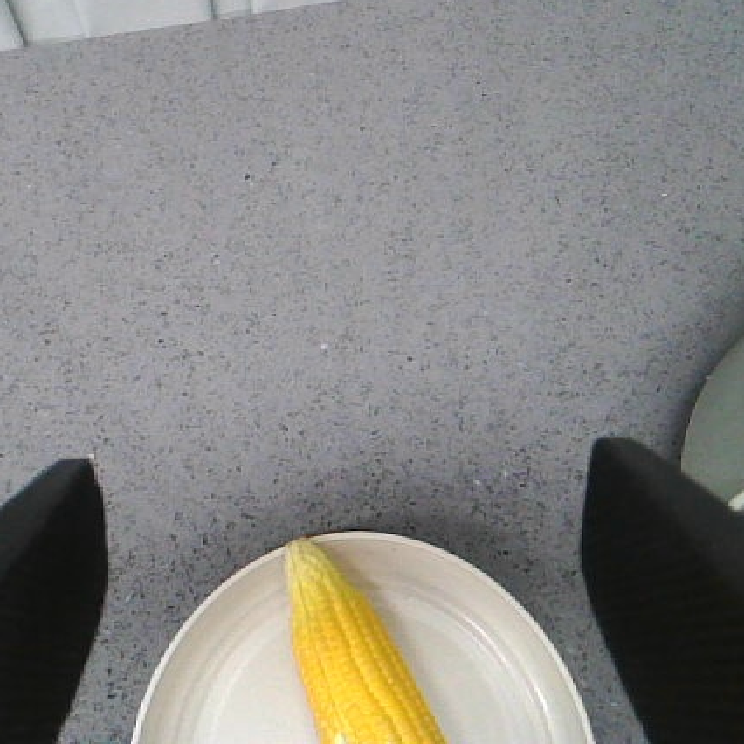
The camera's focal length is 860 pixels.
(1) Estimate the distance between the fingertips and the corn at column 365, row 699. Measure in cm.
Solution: 27.5
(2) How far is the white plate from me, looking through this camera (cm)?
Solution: 39.5
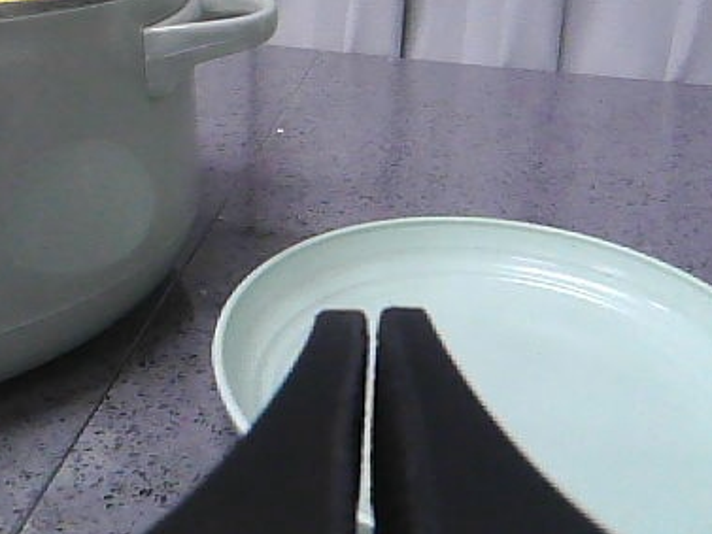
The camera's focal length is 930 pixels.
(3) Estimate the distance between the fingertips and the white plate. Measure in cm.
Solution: 23.1
